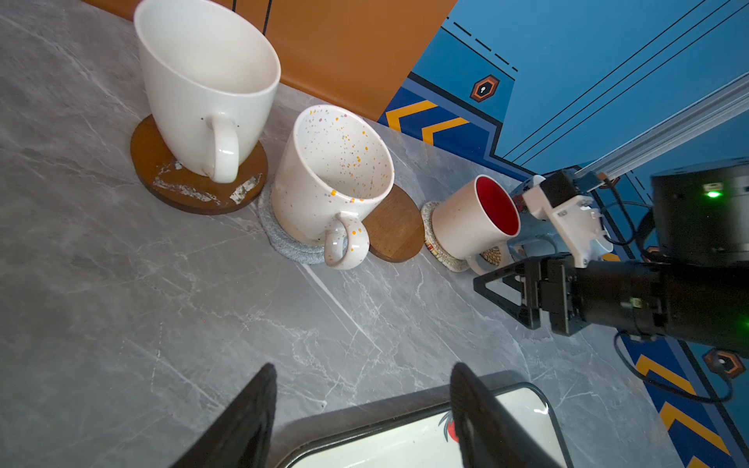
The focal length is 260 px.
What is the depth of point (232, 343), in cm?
20.4
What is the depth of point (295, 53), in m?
0.356
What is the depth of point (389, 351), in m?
0.268
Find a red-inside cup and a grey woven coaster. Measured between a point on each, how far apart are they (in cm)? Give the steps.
Red-inside cup: at (497, 205), depth ≈ 36.1 cm
Grey woven coaster: at (456, 265), depth ≈ 37.0 cm
Offset across the image ≈ 9.5 cm
Depth offset = 37.0 − 36.1 = 0.9 cm
Total distance = √(offset across the image² + depth offset²) = √(9.5² + 0.9²) = 9.5 cm
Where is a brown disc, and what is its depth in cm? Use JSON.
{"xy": [393, 223], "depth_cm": 33.5}
